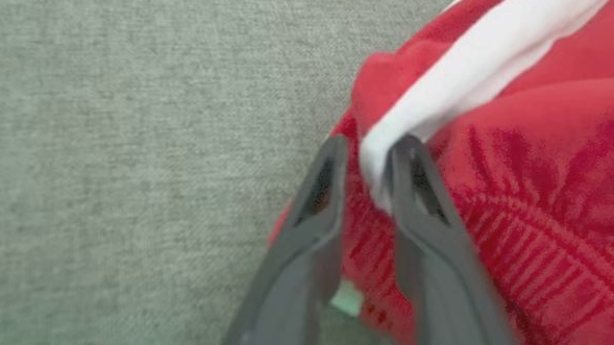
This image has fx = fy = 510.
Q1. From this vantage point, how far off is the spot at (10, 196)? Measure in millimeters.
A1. 93

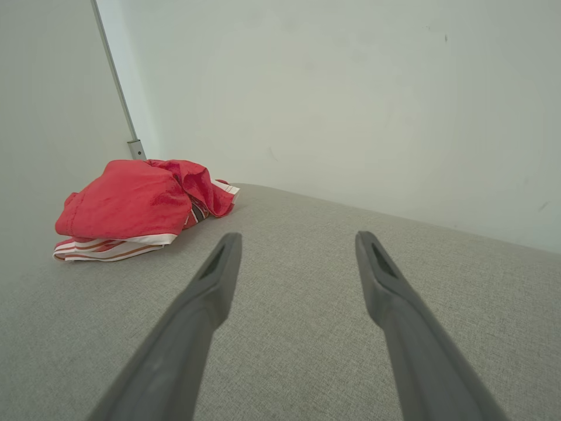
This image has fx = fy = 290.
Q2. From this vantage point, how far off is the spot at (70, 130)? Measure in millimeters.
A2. 876

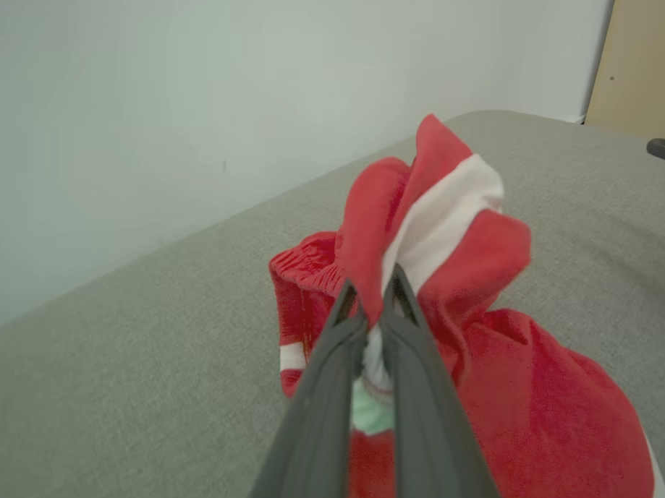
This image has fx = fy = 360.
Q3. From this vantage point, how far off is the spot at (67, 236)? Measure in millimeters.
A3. 419

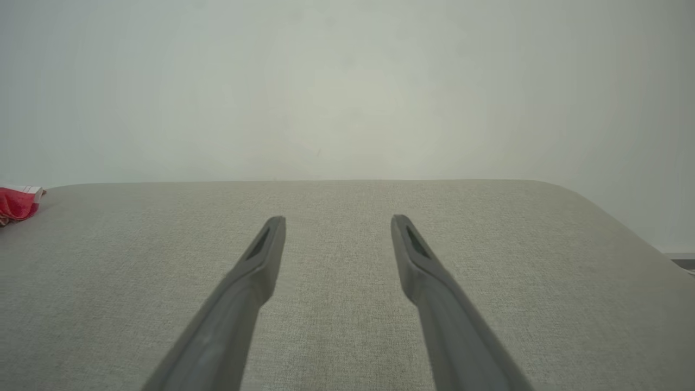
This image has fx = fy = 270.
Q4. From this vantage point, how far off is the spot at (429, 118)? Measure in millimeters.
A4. 522

